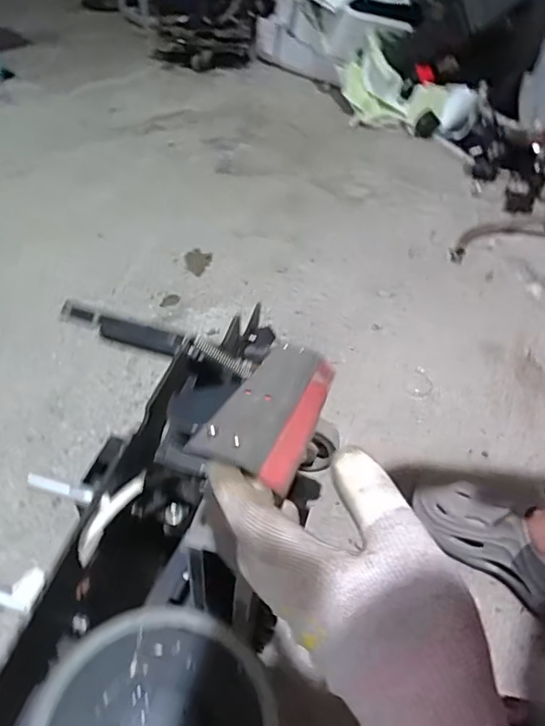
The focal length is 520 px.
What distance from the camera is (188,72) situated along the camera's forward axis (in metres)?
2.26

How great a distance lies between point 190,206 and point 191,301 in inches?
15.86

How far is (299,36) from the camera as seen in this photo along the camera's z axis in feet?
7.12

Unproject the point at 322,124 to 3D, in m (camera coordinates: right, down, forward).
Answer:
(0.181, -0.841, 1.985)

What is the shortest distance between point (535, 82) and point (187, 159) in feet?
3.39

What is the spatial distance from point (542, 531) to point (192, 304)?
0.86 meters

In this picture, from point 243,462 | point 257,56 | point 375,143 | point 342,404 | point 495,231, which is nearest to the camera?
point 243,462

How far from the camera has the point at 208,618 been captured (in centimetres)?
32.5

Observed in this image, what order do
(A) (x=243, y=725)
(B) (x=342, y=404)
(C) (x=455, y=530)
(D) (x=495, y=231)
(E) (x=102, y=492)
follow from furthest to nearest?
(D) (x=495, y=231) → (B) (x=342, y=404) → (C) (x=455, y=530) → (E) (x=102, y=492) → (A) (x=243, y=725)

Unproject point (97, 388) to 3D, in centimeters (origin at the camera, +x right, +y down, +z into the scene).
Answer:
(-34.4, 5.9, 101.1)

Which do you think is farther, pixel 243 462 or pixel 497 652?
pixel 497 652

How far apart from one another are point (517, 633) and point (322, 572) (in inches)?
25.08

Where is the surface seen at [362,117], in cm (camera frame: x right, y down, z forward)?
(32.0, -85.1, 195.3)

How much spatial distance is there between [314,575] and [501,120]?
1.71 m

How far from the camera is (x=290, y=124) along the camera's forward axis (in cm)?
198.1

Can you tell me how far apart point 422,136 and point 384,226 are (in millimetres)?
649

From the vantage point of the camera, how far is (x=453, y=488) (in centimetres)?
77.9

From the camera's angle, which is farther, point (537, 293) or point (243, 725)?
point (537, 293)

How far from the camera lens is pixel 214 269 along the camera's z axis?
1328 mm

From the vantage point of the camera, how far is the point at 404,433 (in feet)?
3.07

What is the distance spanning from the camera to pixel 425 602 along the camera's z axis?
194 millimetres

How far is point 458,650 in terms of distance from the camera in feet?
0.62

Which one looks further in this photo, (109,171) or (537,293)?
(109,171)
